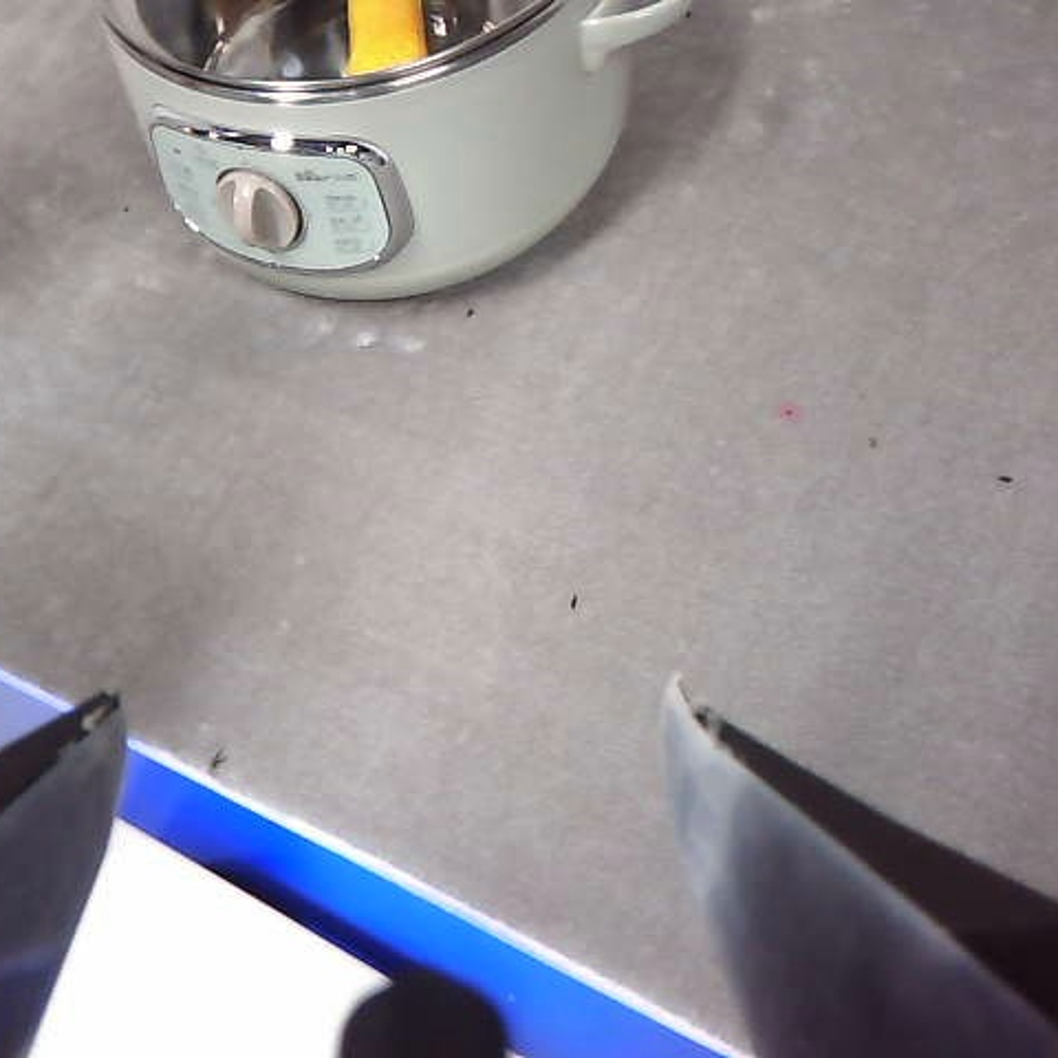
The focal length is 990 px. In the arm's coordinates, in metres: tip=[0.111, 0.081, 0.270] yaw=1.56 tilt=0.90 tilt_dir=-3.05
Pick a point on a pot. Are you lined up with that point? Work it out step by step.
Pot: pixel (459, 197)
Where the gripper would land if it went straight down: (496, 958)
Offset right in the image ~ 0.000 m
Offset up in the image ~ 0.291 m
Image right, in the arm's axes = (cos(yaw), sin(yaw)) = (cos(1.56), sin(1.56)) = (0.011, 1.000)
Image up, in the arm's axes = (-sin(yaw), cos(yaw)) = (-1.000, 0.011)
Move = offset right * image right + offset up * image up = 0.000 * (0.011, 1.000) + 0.291 * (-1.000, 0.011) = (-0.291, 0.003) m
Goal = tip + move = (0.111, 0.081) + (-0.291, 0.003) = (-0.180, 0.084) m
Distance to move = sqrt((-0.291)**2 + 0.003**2) = 0.291 m
Lined up (within 0.02 m)? 0.291 >= 0.02, so no
